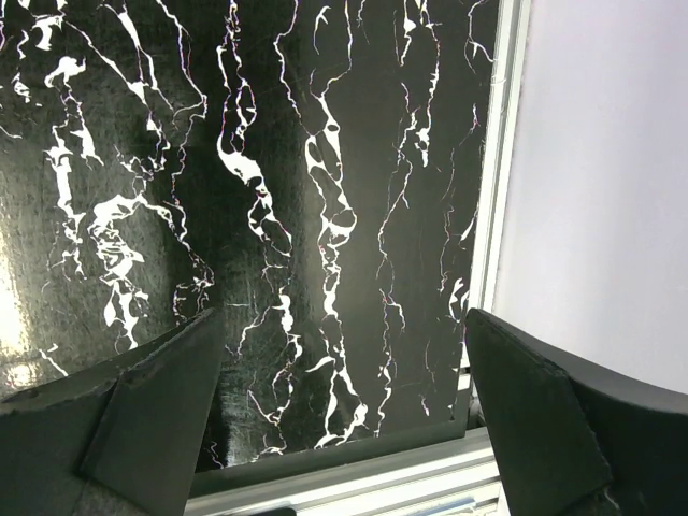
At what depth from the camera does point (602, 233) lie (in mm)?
297

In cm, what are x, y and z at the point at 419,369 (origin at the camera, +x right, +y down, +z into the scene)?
(6.1, 9.2, 36.1)

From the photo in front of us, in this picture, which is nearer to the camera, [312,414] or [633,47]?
[633,47]

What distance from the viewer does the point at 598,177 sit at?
295 mm

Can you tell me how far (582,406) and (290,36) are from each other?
0.833 feet

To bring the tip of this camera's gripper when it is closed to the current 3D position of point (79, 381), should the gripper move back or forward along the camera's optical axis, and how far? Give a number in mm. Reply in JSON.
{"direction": "back", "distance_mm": 65}

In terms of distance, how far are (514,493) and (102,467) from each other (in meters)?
0.095

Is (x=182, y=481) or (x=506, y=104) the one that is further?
(x=506, y=104)

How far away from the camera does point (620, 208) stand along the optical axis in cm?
28.2

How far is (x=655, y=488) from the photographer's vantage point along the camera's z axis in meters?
0.060

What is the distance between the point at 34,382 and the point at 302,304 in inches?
7.06

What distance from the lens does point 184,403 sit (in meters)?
0.111

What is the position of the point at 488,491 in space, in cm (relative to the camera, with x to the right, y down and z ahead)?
(14.8, 24.2, 44.0)

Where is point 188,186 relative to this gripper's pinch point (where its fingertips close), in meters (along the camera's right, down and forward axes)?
(-0.098, -0.067, 0.113)

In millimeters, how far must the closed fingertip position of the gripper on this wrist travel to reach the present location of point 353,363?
200

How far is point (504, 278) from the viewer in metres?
0.401

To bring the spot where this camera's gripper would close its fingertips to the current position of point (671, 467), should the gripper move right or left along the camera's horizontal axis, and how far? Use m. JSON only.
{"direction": "right", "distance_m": 0.045}

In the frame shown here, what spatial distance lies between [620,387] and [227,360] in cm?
27.0

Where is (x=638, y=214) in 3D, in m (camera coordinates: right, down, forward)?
(0.188, -0.031, 0.271)

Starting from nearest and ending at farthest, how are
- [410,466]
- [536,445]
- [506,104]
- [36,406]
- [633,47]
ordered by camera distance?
1. [36,406]
2. [536,445]
3. [633,47]
4. [506,104]
5. [410,466]

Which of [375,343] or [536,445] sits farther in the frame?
[375,343]

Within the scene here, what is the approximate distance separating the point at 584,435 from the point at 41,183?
0.282 metres

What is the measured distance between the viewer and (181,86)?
24.4cm

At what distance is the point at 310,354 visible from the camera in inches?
12.75

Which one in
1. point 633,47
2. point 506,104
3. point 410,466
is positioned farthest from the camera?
point 410,466

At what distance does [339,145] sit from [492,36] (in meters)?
0.133

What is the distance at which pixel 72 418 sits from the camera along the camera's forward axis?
0.067 m
